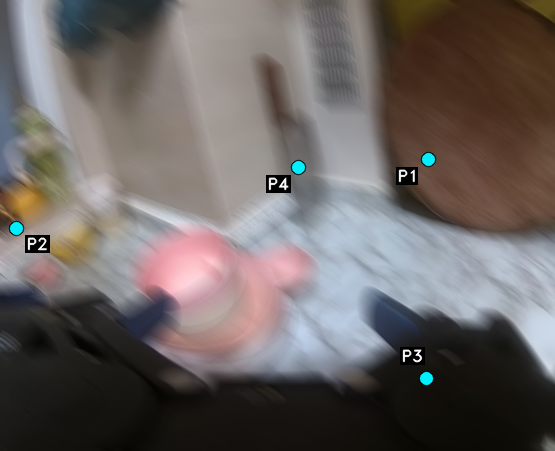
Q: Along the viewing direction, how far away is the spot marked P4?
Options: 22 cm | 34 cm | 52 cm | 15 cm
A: 52 cm
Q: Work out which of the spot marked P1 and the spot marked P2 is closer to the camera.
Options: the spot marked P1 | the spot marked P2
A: the spot marked P1
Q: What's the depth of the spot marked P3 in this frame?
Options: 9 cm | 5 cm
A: 5 cm
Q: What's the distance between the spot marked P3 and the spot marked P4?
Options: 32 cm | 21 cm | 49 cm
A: 49 cm
